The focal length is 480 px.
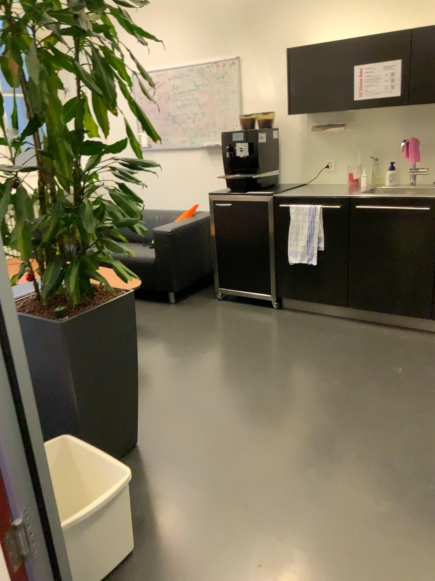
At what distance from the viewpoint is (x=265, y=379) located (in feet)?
9.04

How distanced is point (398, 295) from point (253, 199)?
1.22 meters

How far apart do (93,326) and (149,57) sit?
10.7ft

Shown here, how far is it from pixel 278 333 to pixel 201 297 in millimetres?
1071

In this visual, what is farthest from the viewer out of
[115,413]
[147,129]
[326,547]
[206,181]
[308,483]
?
[206,181]

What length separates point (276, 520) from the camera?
5.75ft

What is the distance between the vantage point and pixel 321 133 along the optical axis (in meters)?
3.77

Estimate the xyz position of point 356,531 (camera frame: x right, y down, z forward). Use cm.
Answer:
(48, 86, 168)

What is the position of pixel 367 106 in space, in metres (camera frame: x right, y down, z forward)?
(1.00, -1.18, 3.21)

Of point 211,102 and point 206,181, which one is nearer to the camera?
point 211,102

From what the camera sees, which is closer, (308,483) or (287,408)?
(308,483)

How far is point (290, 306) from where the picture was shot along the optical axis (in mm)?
3730

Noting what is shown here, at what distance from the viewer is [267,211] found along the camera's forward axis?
3.53 m

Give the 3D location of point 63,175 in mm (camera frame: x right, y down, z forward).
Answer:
(-538, -384, 1696)

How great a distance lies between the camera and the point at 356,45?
315cm

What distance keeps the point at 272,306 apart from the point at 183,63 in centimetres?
227

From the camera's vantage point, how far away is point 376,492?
1.85m

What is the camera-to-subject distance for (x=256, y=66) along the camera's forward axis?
3.91m

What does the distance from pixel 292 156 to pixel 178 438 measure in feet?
8.48

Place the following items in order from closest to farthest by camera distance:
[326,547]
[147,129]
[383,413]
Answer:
1. [326,547]
2. [147,129]
3. [383,413]

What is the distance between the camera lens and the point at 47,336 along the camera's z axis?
1.77 meters

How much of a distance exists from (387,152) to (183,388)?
224 centimetres

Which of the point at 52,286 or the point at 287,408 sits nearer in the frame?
the point at 52,286
